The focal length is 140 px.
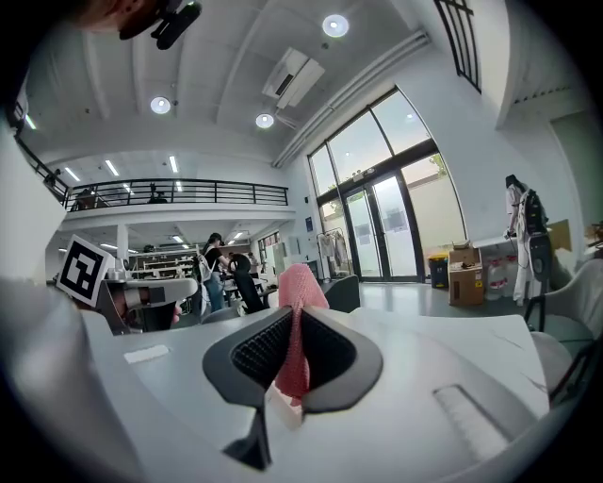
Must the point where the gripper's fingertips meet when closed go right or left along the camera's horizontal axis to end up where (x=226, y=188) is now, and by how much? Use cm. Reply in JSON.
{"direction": "left", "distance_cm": 217.9}

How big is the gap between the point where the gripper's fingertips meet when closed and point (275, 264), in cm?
541.1

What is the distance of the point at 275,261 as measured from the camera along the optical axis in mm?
5336

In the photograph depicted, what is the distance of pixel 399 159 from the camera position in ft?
7.679

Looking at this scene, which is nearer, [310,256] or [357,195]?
[357,195]

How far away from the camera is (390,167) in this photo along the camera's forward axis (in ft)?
8.291

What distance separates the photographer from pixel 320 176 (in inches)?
169.42

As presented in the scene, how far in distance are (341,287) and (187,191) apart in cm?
449.9

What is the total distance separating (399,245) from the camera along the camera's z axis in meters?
2.596

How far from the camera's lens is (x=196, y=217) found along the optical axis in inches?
129.22

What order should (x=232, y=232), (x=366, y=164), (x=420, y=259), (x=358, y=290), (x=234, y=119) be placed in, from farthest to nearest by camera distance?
1. (x=232, y=232)
2. (x=234, y=119)
3. (x=366, y=164)
4. (x=420, y=259)
5. (x=358, y=290)

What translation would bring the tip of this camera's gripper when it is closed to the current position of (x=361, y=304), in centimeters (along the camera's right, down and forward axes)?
(107.3, 109.5, 212.0)

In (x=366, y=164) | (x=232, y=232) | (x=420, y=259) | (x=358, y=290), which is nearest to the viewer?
(x=358, y=290)

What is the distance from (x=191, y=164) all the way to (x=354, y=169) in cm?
535.0

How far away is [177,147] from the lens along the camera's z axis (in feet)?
10.354

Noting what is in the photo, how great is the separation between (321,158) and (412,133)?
2.680 metres

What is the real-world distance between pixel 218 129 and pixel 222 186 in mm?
2142

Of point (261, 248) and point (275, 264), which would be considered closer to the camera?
point (275, 264)

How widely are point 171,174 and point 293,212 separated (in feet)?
16.917

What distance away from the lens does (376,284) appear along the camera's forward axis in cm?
297.1

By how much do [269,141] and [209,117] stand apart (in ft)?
7.836

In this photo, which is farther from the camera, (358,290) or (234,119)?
(234,119)

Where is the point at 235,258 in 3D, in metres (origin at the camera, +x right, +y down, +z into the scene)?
(-0.515, 0.170, 1.082)

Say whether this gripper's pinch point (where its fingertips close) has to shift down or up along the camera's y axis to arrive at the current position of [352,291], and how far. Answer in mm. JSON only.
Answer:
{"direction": "down", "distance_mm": 408}

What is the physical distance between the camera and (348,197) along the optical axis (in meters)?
3.545

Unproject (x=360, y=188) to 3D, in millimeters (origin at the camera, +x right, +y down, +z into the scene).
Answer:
(1470, -1194, 3203)

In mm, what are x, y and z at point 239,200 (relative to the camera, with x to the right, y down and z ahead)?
(-1869, -1165, 4223)
